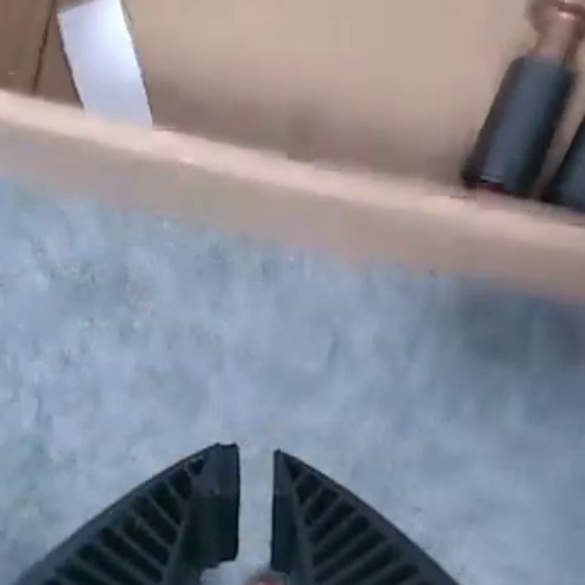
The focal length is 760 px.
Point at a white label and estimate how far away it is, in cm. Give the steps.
Pixel: (105, 60)
Endpoints: (71, 74), (136, 57)
Size in the image = √((136 - 71)² + (74 - 57)²) = 67 px
Physical size ≈ 1.9 cm
Distance = focal length × physical size / size in the image = 760 × 1.9 / 67 = 21.6 cm
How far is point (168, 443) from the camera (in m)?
0.209
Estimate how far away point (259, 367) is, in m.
0.209
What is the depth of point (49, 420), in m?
0.211
